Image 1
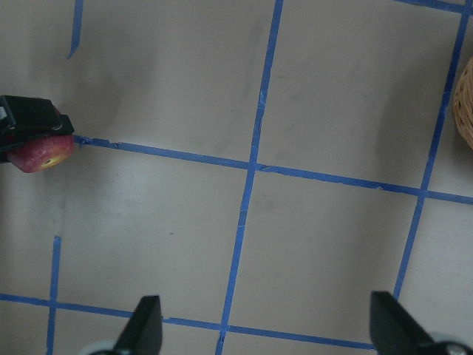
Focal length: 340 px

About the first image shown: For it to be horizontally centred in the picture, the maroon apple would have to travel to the right.
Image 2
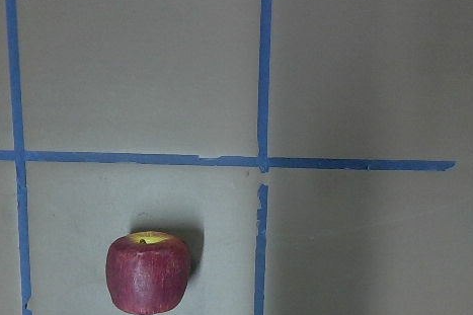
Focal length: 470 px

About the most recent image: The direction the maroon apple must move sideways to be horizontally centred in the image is right.
